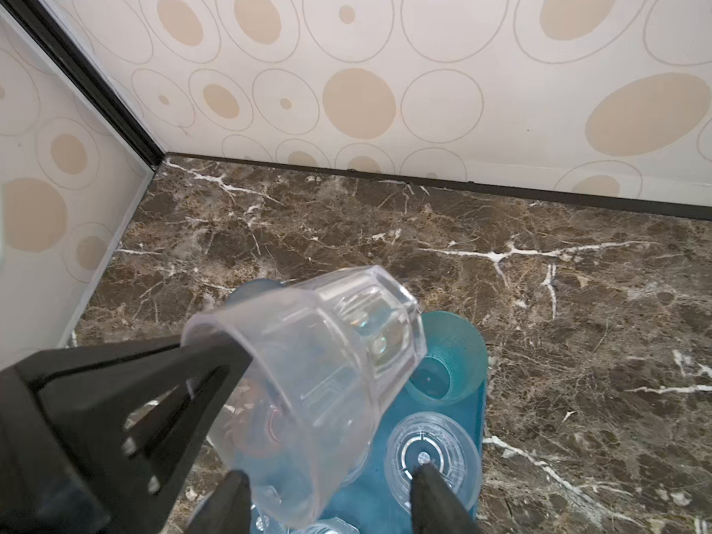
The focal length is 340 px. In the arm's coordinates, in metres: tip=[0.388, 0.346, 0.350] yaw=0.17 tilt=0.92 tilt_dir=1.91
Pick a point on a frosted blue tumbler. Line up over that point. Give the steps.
Frosted blue tumbler: at (452, 370)
Where the gripper would land: (390, 466)
Offset right in the image ≈ 0.080 m
Offset up in the image ≈ 0.097 m
Image right, in the arm's axes = (cos(yaw), sin(yaw)) = (cos(0.17), sin(0.17)) = (0.986, 0.169)
Image up, in the arm's axes = (-sin(yaw), cos(yaw)) = (-0.169, 0.986)
Move = offset right · image right + offset up · image up = 0.080 · (0.986, 0.169) + 0.097 · (-0.169, 0.986) = (0.062, 0.109) m
New position = tip + move = (0.388, 0.346) + (0.062, 0.109) = (0.450, 0.455) m
Length of the move = √(0.062² + 0.109²) = 0.125 m
Lined up before the move (within 0.02 m)? 0.125 ≥ 0.02, so no
